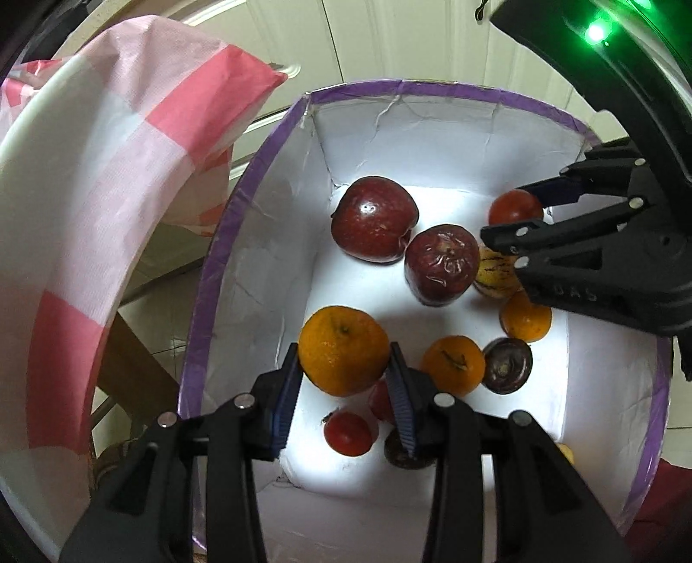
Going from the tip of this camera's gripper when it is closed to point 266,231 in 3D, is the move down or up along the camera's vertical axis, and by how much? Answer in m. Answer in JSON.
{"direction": "up", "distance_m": 0.069}

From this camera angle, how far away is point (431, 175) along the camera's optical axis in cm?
23.6

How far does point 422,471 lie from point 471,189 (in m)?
0.26

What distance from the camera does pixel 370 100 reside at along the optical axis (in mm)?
173

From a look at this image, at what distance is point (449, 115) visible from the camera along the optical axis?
0.17 metres

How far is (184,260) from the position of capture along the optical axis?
83.5 centimetres

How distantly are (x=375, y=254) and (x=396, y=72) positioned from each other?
1.269ft

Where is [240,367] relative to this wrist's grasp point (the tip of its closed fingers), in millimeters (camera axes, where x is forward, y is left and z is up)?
(17, 63, -16)

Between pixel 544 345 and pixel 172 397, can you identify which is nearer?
pixel 172 397

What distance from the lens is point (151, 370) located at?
120mm

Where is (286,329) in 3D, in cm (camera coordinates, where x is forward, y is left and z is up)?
(20.2, 4.5, -3.5)

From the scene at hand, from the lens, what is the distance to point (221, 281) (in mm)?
132

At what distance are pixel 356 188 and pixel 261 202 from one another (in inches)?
2.78

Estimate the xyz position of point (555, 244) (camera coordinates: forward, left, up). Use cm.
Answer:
(8.6, -8.9, 1.7)

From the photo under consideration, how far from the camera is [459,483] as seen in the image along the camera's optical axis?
0.144 ft

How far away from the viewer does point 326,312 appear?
108 millimetres

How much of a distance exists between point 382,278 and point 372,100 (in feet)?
0.49

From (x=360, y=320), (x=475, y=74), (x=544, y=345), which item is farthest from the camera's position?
(x=475, y=74)

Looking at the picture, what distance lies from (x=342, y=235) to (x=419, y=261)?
60 millimetres

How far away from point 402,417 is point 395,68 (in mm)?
498

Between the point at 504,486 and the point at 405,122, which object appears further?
the point at 405,122

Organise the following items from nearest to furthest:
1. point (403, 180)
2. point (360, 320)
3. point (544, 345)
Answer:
point (360, 320) → point (544, 345) → point (403, 180)

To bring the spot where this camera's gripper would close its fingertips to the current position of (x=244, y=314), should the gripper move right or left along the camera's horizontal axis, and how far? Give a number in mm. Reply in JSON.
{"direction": "left", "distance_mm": 60}

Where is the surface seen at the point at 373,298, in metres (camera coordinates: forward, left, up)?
(0.222, -0.024, -0.012)

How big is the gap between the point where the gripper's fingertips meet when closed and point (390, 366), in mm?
30

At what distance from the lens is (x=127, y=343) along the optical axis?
103 mm

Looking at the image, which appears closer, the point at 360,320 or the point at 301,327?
the point at 360,320
